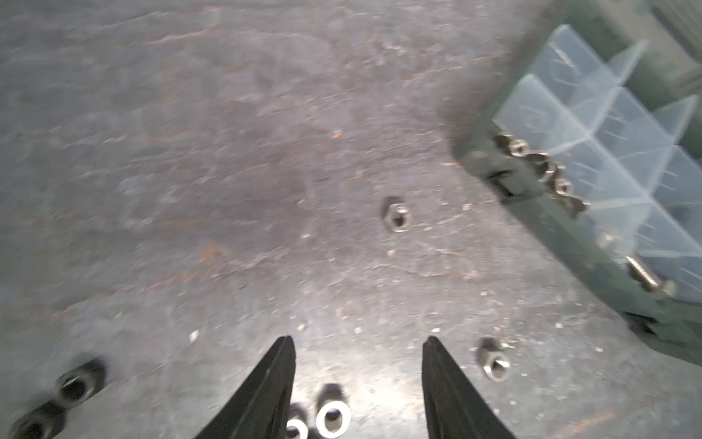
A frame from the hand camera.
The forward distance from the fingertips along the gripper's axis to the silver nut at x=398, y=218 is 13.2 cm.
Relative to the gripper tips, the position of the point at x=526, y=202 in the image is higher.
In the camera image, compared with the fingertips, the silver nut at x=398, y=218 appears higher.
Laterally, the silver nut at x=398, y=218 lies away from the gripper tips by 4.1 cm to the right.
